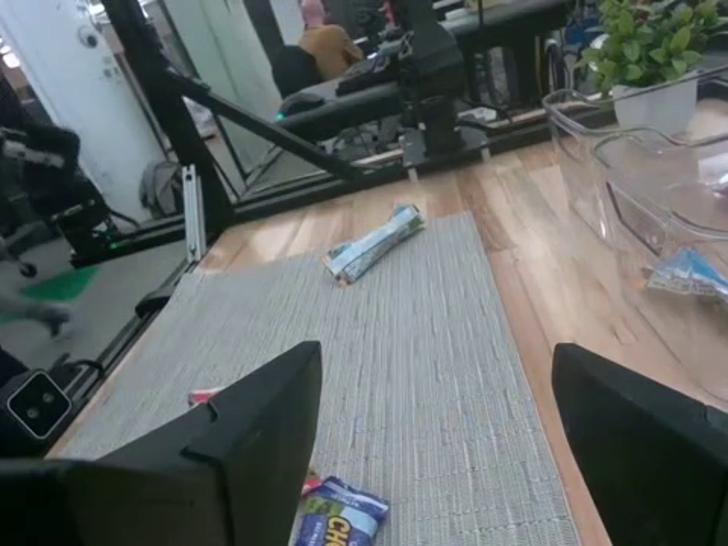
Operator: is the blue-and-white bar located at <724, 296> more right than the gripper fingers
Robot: Yes.
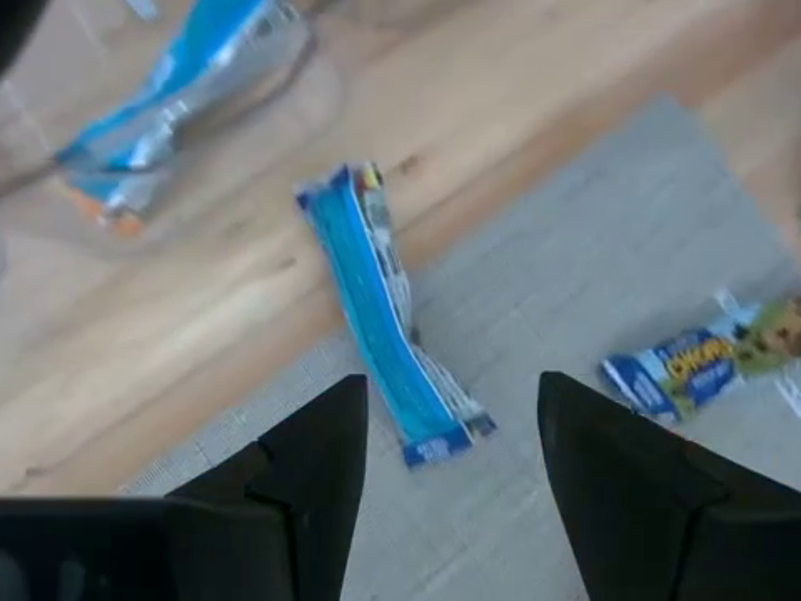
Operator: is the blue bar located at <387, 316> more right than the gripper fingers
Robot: No.
